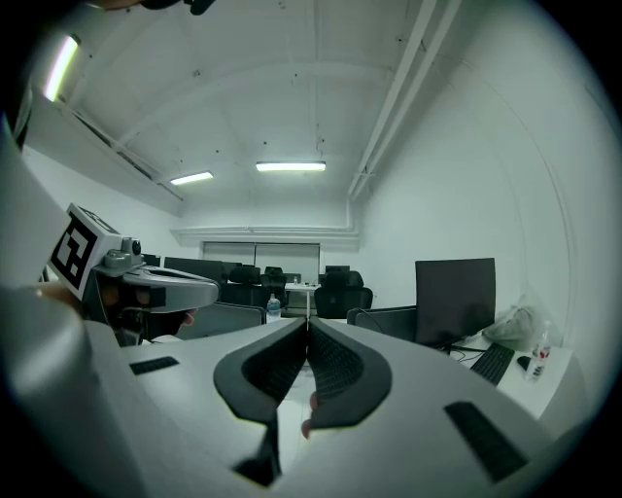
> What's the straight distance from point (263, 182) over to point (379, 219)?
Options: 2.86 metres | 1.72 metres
2.86 metres
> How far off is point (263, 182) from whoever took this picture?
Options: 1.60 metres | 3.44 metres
3.44 metres
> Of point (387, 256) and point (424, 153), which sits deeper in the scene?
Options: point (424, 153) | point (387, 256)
point (387, 256)
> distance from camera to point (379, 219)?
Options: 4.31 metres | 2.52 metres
2.52 metres
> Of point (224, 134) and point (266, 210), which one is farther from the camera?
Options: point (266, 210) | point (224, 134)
point (266, 210)
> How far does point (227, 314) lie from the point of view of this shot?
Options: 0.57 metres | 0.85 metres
0.57 metres
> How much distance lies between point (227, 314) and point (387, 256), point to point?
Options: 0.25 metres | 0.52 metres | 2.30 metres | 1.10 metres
2.30 metres
